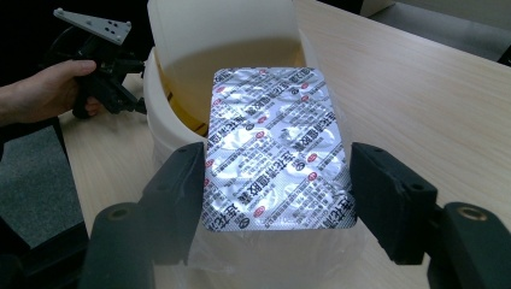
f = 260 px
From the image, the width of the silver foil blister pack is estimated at 0.050 m.
